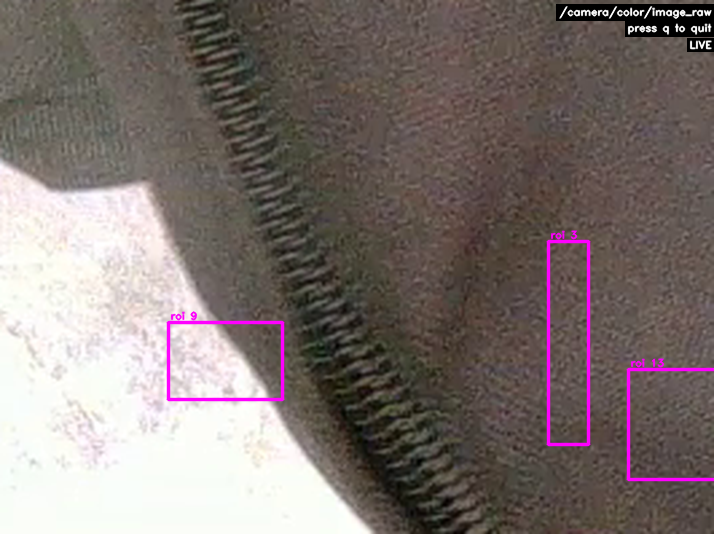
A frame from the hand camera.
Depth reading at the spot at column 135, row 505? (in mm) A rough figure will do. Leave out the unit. 217
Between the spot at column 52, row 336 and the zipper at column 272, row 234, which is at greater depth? spot at column 52, row 336
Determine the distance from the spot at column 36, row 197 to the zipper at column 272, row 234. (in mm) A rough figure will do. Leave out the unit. 135
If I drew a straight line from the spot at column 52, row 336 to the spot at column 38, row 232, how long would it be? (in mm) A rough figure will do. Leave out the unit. 20
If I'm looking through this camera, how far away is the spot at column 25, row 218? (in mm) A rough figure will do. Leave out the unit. 208
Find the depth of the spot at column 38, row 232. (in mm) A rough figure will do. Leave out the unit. 209
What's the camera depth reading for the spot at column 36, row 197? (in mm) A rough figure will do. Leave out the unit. 208
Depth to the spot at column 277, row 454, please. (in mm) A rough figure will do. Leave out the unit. 218
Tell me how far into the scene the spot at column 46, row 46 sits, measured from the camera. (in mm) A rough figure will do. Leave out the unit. 193
